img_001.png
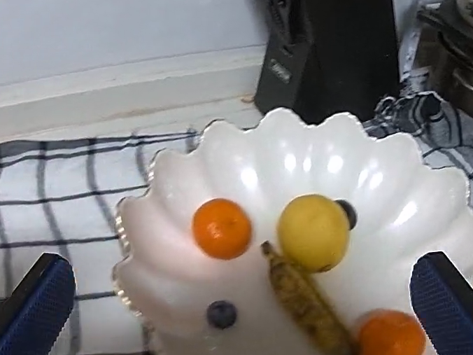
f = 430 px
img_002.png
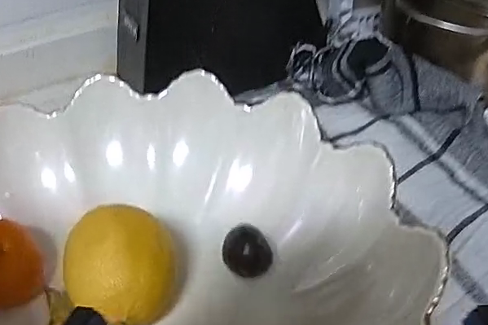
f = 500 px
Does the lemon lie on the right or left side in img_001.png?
Right.
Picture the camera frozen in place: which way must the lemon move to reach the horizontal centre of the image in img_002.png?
Right.
